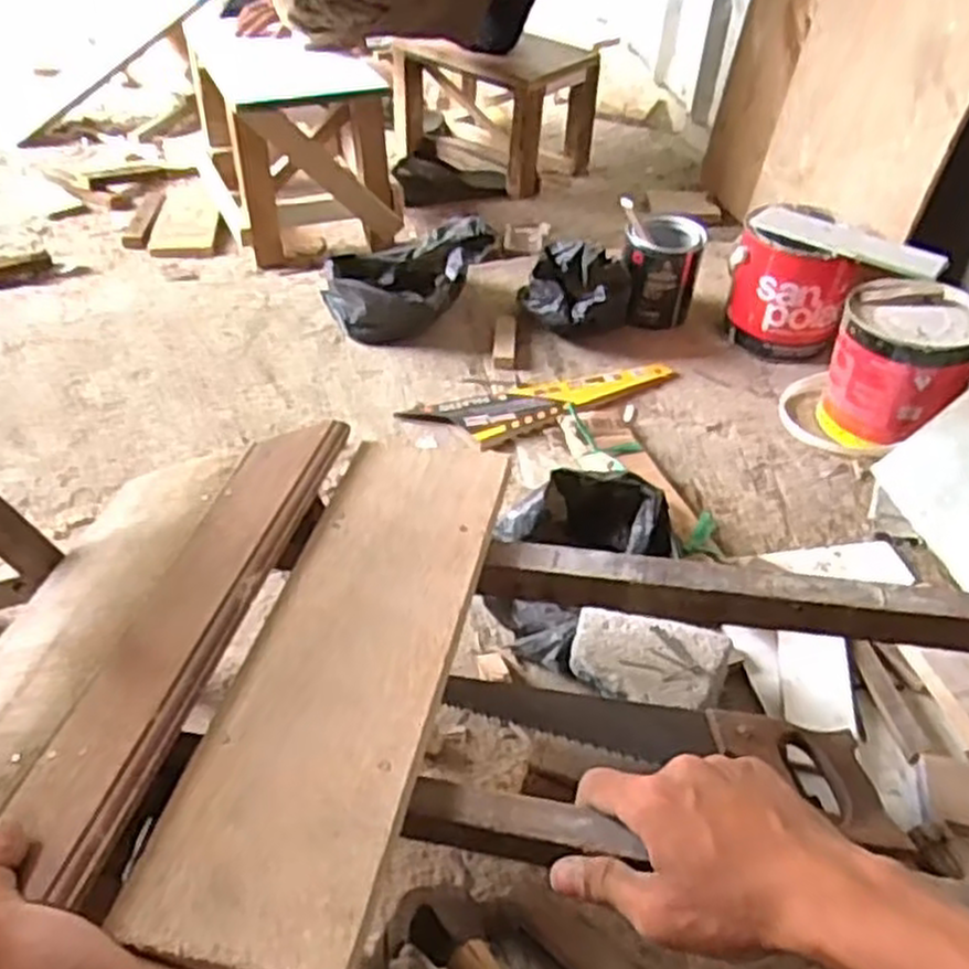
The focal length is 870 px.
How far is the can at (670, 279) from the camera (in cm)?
123.2
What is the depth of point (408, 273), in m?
1.125
